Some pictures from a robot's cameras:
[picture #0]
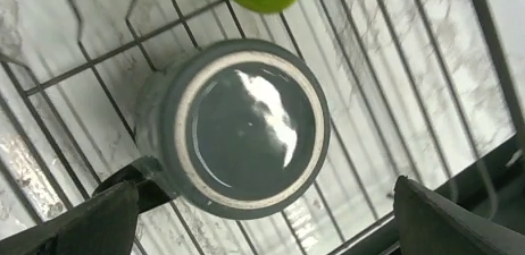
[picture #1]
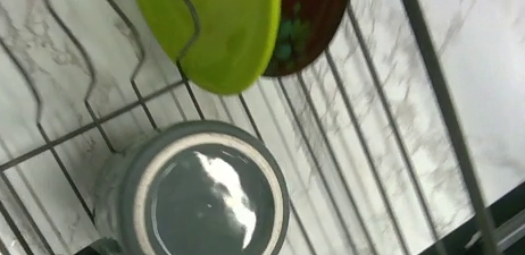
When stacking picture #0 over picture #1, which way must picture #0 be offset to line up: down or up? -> down
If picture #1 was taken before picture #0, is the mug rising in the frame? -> yes
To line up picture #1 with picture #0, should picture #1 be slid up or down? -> up
